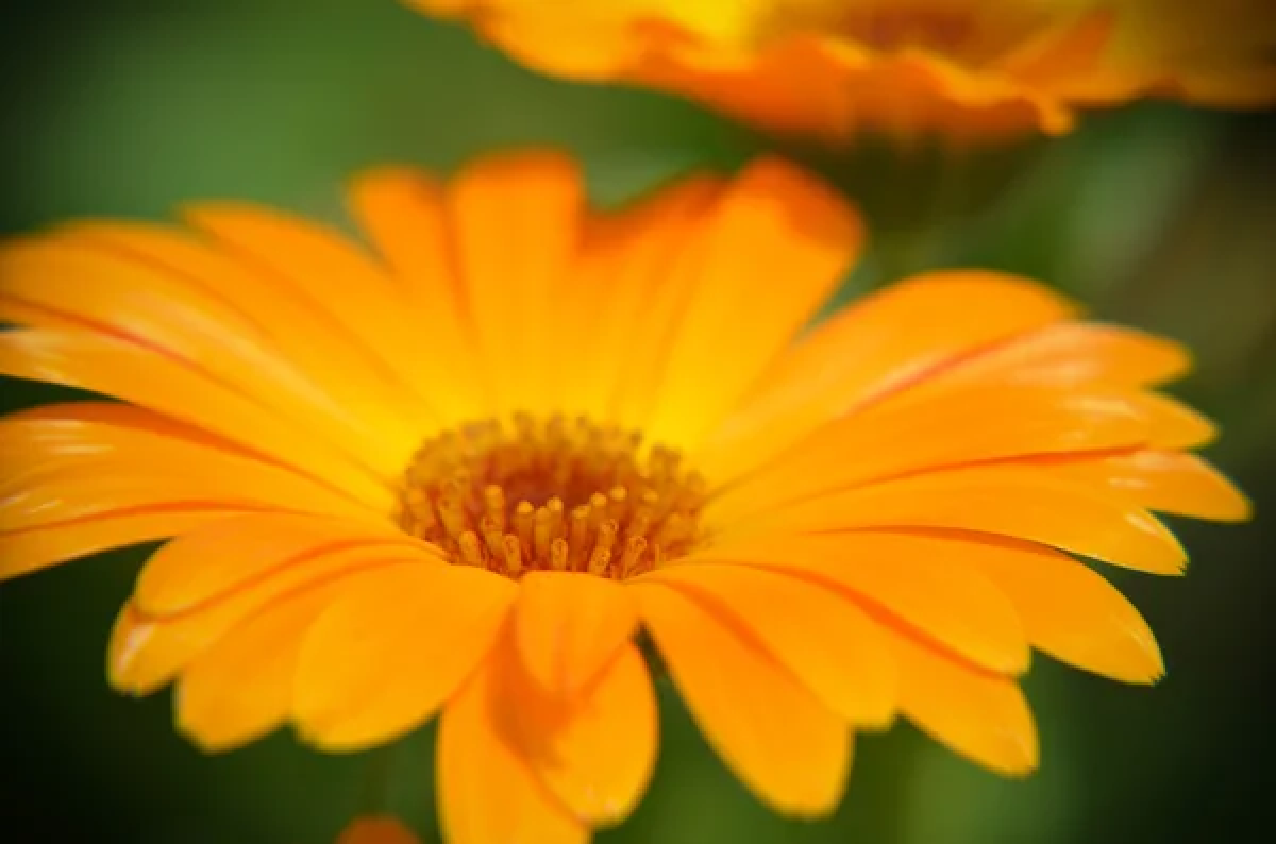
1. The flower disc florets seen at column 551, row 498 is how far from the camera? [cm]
~14.3 centimeters.
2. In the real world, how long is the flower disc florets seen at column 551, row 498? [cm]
~1.6 centimeters.
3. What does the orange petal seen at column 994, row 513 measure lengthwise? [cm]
~2.0 centimeters.
